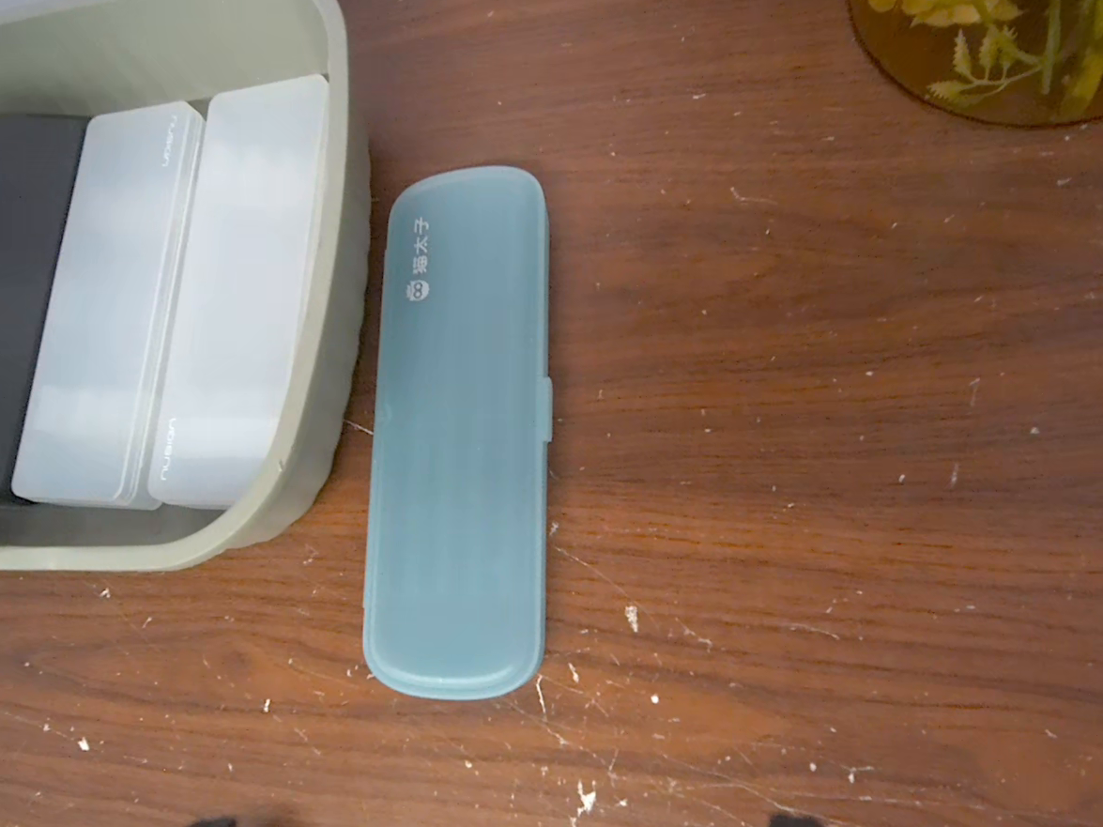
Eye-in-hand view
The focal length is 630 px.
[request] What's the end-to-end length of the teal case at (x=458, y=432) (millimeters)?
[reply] 218 millimeters.
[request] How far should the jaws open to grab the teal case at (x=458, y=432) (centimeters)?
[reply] 7.6 centimeters.
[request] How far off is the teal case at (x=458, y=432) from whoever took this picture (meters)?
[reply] 0.267 meters.
